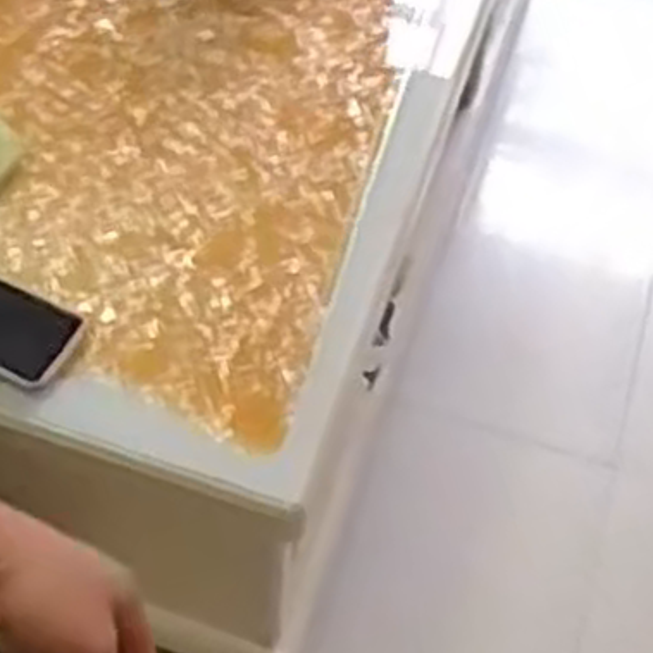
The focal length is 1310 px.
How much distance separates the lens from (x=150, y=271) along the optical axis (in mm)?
1126

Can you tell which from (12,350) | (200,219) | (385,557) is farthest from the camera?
(385,557)

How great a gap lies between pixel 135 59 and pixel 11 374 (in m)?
0.38

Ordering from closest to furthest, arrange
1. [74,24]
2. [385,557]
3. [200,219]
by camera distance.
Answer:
1. [200,219]
2. [74,24]
3. [385,557]

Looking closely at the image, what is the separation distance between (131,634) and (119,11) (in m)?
0.87

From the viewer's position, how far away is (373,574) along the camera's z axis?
1434mm

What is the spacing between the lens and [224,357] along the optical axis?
1087 millimetres

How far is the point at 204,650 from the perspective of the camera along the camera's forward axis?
1.31 meters

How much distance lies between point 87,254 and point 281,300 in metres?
0.17

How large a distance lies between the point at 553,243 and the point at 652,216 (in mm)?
205

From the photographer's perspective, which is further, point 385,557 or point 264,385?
point 385,557

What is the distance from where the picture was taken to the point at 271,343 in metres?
1.09

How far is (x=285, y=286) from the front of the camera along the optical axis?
112.2cm

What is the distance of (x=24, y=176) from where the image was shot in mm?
1168

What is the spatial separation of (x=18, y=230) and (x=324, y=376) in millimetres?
308

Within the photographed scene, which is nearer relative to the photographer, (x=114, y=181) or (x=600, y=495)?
(x=114, y=181)

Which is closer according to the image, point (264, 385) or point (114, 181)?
point (264, 385)

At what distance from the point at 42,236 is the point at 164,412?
0.697 ft

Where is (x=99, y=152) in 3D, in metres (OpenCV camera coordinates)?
(-0.213, -0.163, 1.204)

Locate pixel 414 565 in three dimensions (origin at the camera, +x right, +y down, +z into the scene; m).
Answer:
(0.091, 0.254, 1.448)

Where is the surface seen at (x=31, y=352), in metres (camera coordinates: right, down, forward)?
(-0.242, 0.022, 1.061)

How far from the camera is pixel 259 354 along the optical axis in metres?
1.09

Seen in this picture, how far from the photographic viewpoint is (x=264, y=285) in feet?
3.68
